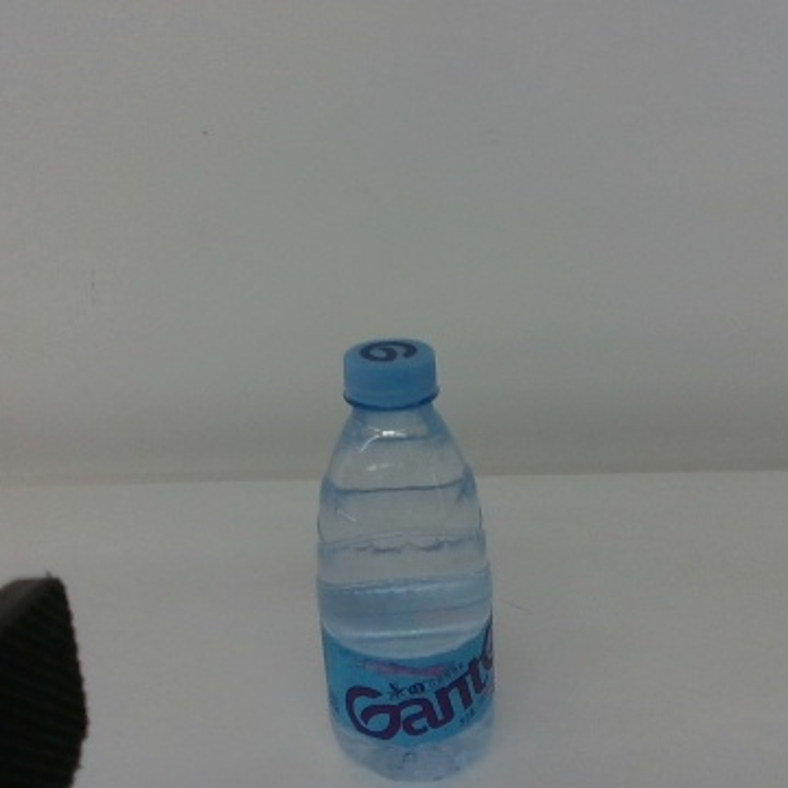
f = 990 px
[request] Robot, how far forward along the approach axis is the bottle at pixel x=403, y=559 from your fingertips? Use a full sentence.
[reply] The remaining forward travel before the fingers are even with the bottle at pixel x=403, y=559 is 19 cm.
